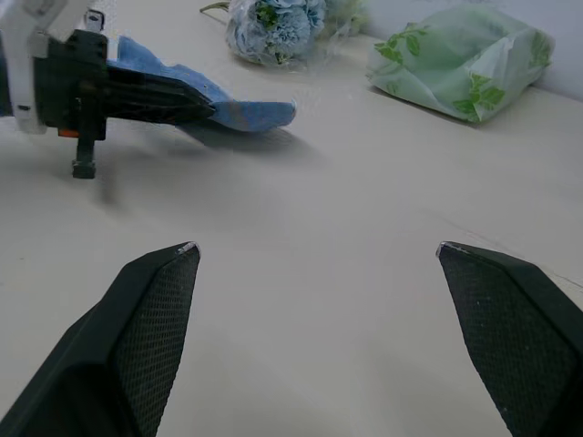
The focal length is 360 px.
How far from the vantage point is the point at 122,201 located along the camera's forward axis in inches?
9.06

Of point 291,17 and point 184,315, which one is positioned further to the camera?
point 291,17

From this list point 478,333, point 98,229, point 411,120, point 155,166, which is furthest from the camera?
point 411,120

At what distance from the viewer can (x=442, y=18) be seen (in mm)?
420

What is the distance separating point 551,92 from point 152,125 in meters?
0.561

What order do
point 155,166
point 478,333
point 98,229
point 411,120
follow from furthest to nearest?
point 411,120, point 155,166, point 98,229, point 478,333

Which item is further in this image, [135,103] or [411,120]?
[411,120]

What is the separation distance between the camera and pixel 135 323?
6.2 centimetres

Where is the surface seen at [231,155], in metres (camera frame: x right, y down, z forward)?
(-0.046, -0.052, 0.288)

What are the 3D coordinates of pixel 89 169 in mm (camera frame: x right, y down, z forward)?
(-122, -31, 216)

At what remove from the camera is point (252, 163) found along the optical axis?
28.5cm

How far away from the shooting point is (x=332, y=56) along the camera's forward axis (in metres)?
0.515

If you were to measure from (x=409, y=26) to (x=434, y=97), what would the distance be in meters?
0.094

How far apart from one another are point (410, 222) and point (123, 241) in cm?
19.0

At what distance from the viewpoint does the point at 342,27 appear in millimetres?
548

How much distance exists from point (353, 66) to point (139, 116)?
0.345 meters

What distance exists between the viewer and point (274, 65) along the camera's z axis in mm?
450

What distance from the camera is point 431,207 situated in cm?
27.1

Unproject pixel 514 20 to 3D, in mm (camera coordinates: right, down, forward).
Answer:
(267, -236, 410)

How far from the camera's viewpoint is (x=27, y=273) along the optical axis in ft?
0.592

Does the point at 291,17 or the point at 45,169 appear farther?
the point at 291,17

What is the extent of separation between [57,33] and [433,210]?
266 millimetres

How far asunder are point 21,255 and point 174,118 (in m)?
0.135
